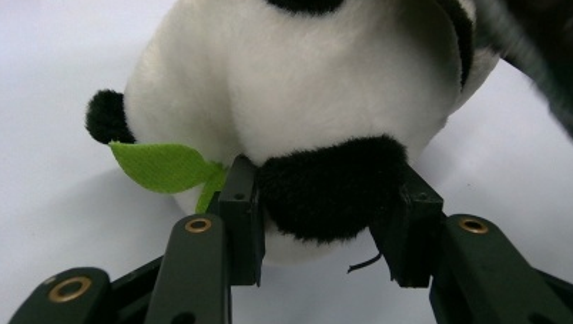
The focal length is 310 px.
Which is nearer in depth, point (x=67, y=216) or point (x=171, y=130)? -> Point (x=171, y=130)
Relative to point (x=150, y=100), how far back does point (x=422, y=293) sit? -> Around 6.3 cm
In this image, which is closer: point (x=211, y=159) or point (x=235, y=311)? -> Point (x=211, y=159)
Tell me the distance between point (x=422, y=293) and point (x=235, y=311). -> Around 10.3 cm
